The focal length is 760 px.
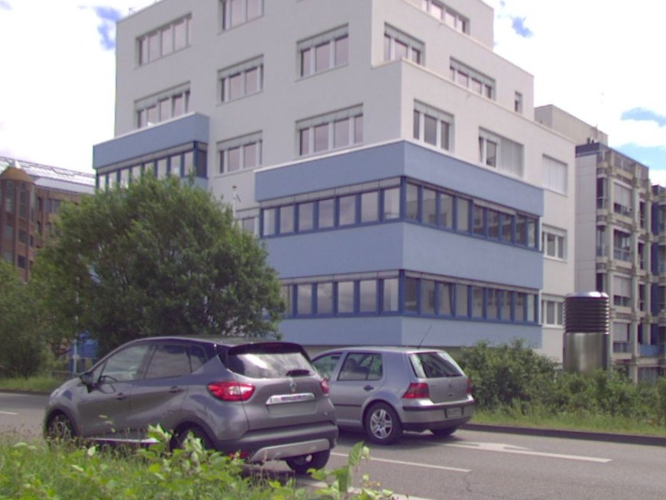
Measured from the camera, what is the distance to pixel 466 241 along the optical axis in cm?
3340

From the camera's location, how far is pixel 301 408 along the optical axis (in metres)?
6.78

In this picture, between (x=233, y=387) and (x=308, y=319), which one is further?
(x=308, y=319)

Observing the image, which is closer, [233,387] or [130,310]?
[233,387]

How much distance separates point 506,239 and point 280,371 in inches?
1346

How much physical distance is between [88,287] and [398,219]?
12.3 m

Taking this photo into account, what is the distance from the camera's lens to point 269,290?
810 inches

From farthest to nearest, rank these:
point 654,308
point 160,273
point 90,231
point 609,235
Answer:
point 654,308
point 609,235
point 90,231
point 160,273

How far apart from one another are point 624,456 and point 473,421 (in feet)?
6.44

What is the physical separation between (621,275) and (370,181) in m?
34.3

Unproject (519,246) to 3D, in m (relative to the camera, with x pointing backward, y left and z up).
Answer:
(-37.11, -9.18, 0.17)

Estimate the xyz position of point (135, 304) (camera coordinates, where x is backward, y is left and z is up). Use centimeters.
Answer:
(-1982, 504, -139)

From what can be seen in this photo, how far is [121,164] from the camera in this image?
45.3m

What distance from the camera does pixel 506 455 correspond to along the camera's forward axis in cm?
978

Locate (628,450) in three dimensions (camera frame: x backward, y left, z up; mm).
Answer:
(-9987, -4040, -2647)

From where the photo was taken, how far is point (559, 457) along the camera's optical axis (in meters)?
9.53

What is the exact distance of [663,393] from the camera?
124 ft

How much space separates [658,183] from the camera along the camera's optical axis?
66924 millimetres

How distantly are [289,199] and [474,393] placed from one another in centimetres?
2555

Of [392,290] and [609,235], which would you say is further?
[609,235]

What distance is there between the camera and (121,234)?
71.2ft

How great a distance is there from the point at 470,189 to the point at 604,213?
27078mm

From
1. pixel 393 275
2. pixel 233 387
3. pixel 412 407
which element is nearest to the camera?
pixel 233 387
